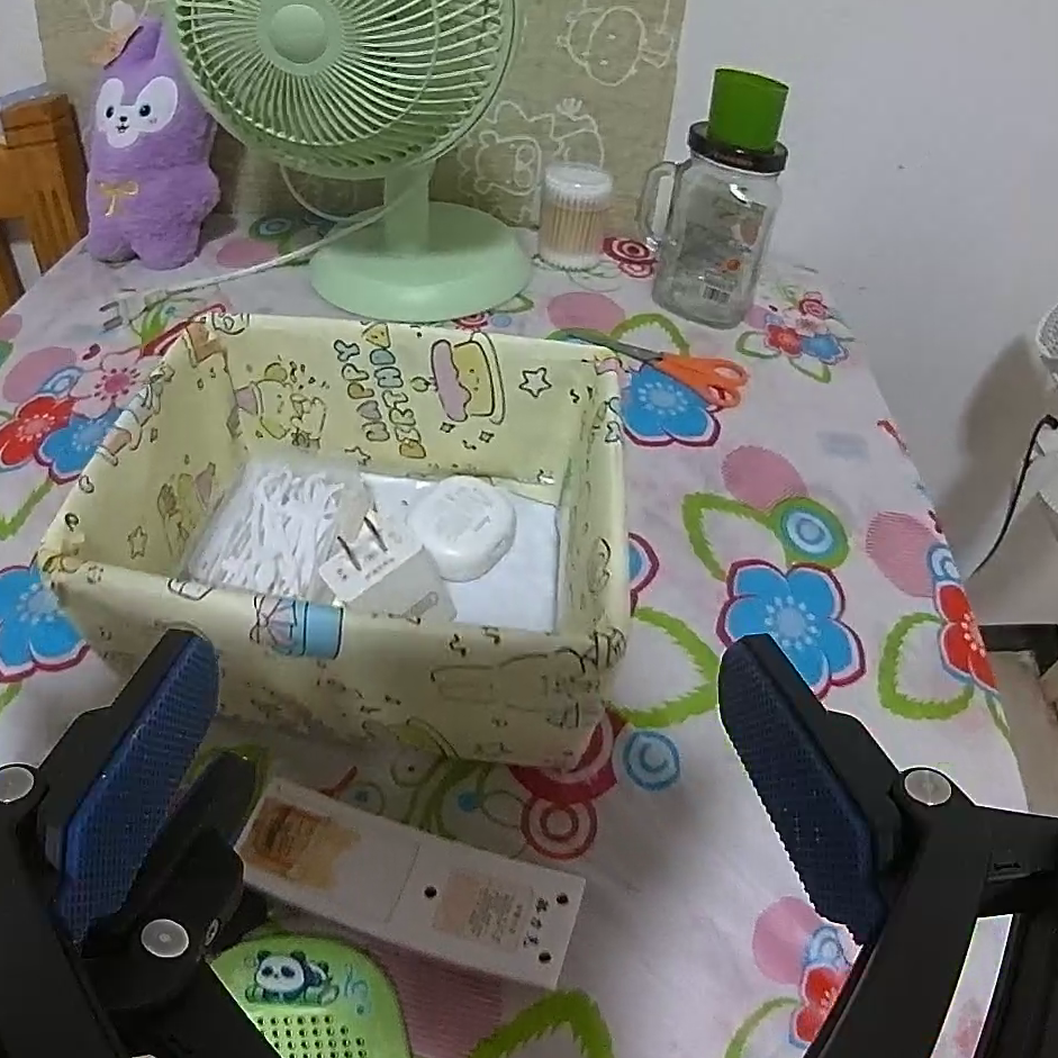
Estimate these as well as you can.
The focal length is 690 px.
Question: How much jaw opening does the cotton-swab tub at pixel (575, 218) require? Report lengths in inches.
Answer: 2.1 inches.

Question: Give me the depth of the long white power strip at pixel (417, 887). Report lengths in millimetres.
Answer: 203 millimetres.

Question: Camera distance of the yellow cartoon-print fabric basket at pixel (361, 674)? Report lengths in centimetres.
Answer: 20.5 centimetres.

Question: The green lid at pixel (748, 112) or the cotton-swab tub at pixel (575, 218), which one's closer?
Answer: The green lid.

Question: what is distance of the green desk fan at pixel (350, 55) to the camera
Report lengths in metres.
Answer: 0.322 metres.

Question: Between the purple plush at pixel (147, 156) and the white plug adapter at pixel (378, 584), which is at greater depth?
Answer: The purple plush.

